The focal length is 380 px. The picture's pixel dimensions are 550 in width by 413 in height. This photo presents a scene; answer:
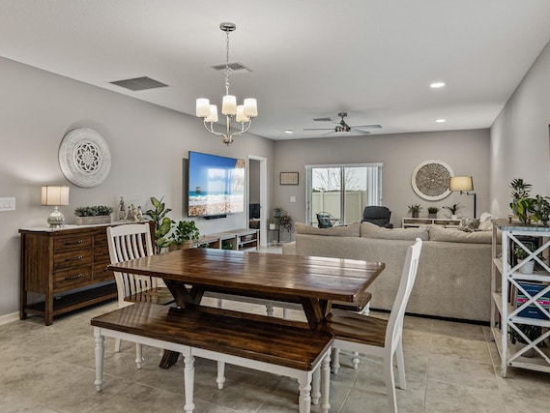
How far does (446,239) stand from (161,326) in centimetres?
279

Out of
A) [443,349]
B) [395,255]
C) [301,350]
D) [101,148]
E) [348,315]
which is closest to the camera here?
[301,350]

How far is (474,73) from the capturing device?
404 centimetres

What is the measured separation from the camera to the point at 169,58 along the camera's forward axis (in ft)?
11.9

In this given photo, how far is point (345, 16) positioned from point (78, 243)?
3.24 m

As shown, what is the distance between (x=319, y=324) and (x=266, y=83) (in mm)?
3023

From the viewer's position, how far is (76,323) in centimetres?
366

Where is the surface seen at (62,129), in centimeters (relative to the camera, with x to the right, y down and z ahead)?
(-233, -85, 417)

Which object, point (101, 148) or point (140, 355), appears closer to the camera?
point (140, 355)

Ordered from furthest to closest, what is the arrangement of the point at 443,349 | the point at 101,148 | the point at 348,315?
the point at 101,148 > the point at 443,349 > the point at 348,315

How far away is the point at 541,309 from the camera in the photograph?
248 cm

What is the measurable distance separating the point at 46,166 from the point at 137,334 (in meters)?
2.65

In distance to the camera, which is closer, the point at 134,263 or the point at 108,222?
the point at 134,263

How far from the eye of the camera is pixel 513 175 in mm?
4644

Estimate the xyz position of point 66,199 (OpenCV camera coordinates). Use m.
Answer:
(-2.13, -0.07, 3.89)

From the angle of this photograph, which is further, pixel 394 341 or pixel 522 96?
pixel 522 96

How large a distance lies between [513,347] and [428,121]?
15.9 ft

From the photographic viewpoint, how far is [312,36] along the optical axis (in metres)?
3.11

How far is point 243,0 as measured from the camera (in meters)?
2.53

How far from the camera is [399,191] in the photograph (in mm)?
8265

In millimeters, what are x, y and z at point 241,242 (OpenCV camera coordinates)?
(-655, 691, 7385)

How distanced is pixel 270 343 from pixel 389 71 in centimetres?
318

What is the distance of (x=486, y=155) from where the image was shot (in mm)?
7576
